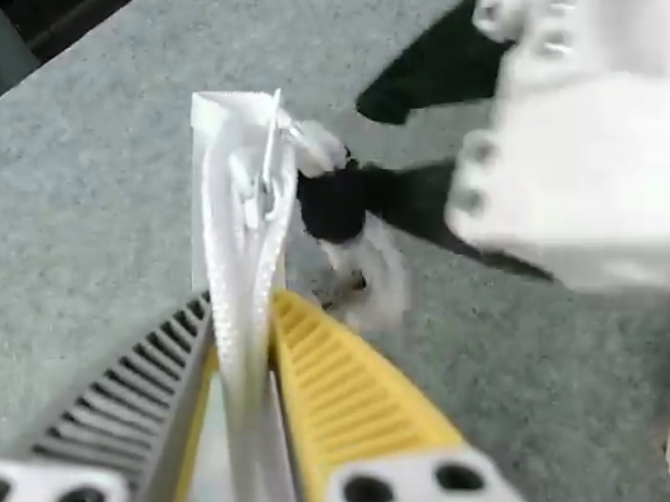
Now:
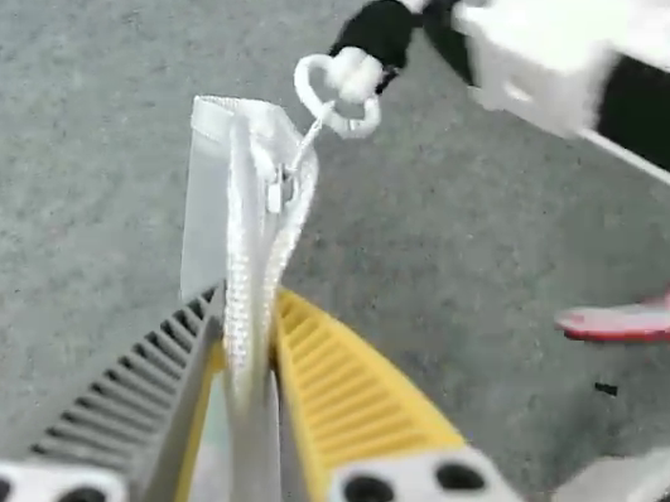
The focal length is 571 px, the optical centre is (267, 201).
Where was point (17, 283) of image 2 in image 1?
[84, 356]
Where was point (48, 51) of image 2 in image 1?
[52, 139]
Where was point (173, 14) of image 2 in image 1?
[152, 67]
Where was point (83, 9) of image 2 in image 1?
[72, 91]
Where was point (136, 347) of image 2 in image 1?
on the gripper
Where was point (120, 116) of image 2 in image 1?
[132, 176]
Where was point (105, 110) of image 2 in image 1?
[117, 174]
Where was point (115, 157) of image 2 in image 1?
[138, 214]
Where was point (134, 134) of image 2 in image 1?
[149, 187]
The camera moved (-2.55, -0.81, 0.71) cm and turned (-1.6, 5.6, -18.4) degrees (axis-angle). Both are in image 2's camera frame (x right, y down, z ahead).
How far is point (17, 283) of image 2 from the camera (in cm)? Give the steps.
Match in image 1: (84, 356)
Lens distortion: small
With the camera's turn undone = (84, 356) rotated by (1.6, -5.6, 18.4) degrees = (-17, 268)
Shift in x = -17 - 17 = -34 px
Pixels from centre = -17 - 267 = -284 px
Depth = (focal length * move right - pixels from centre * move ahead) / shift = (571 * (-2.55) - (-284) * 0.71) / (-34) = (-1456.05 - (-201.64)) / (-34) = -1254.41 / (-34) = 36.9 cm
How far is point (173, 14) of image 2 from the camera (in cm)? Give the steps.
Match in image 1: (152, 67)
Lens distortion: small
With the camera's turn undone = (152, 67) rotated by (1.6, -5.6, 18.4) degrees = (145, 8)
Shift in x = 145 - 173 = -28 px
Pixels from centre = 145 - 267 = -122 px
Depth = (focal length * move right - pixels from centre * move ahead) / shift = (571 * (-2.55) - (-122) * 0.71) / (-28) = (-1456.05 - (-86.62)) / (-28) = -1369.43 / (-28) = 48.9 cm
